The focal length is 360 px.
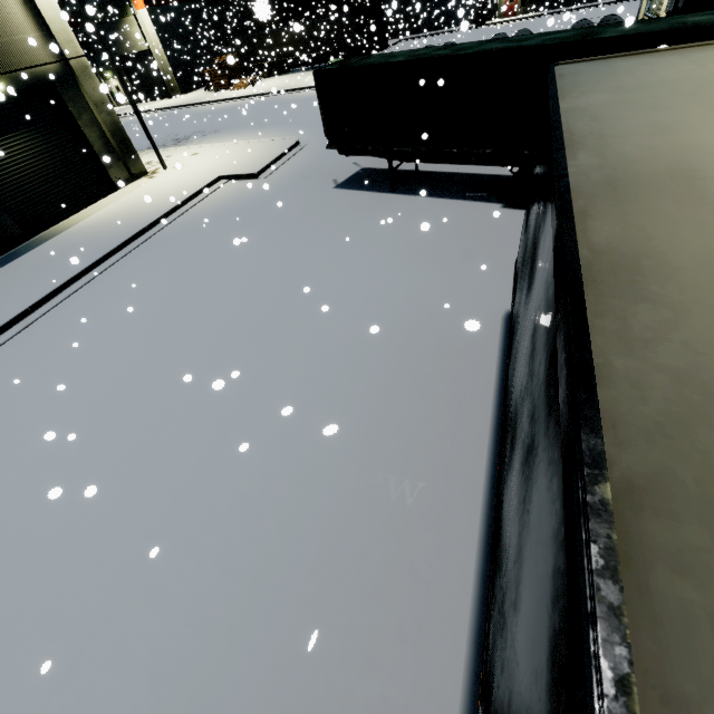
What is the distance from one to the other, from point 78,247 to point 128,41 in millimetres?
42844

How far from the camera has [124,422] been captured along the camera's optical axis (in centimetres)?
695

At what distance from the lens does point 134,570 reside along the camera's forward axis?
16.2 ft

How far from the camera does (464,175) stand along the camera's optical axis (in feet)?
41.8

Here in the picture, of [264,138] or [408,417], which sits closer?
[408,417]

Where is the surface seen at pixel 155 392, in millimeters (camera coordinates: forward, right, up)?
(7414, -4182, -730)

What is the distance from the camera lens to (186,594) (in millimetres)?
4629

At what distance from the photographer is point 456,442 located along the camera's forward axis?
5.52 m

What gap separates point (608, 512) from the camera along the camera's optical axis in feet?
2.92

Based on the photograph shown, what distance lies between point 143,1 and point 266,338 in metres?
49.6

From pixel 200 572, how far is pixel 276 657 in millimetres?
1497

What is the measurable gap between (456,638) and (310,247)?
975cm

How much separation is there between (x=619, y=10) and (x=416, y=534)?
10.3 m

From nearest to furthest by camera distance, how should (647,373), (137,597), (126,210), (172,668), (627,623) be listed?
1. (627,623)
2. (647,373)
3. (172,668)
4. (137,597)
5. (126,210)

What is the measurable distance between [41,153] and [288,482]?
1875 cm

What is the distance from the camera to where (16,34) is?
13.6 meters

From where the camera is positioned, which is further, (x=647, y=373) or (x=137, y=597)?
(x=137, y=597)

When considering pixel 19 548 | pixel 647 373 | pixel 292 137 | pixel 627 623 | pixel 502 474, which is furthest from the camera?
pixel 292 137

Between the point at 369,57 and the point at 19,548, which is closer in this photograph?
the point at 19,548

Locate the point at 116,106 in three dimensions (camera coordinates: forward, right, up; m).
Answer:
(45.62, -30.73, 32.01)

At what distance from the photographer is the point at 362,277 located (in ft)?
30.1

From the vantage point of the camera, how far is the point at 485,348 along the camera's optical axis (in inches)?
267

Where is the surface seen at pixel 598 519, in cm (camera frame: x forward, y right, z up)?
(88, 60, -40)
